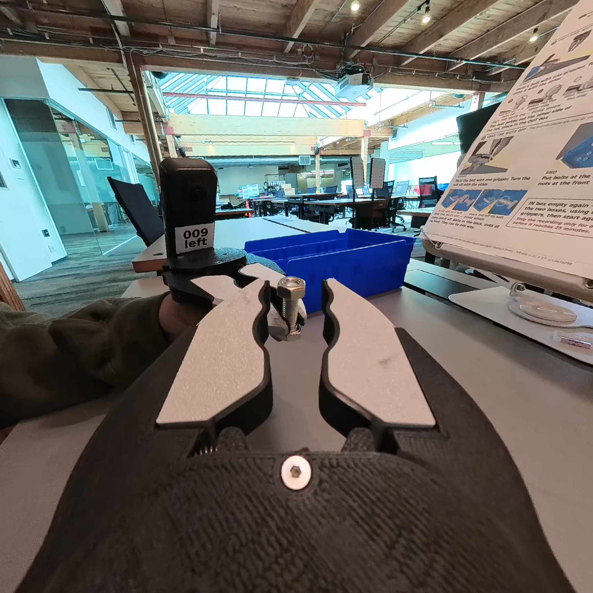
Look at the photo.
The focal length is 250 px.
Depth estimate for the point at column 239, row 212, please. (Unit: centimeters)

284.4 cm or so.

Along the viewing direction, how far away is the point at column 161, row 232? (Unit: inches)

Maybe 52.2 in.

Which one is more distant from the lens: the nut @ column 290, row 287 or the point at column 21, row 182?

Farther: the point at column 21, row 182

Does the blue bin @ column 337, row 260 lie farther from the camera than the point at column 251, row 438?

yes

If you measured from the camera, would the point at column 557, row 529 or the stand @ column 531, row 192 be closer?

The point at column 557, row 529, I think.

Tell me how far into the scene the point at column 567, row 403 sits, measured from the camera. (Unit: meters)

The point at column 567, row 403 sits about 0.234 m away.

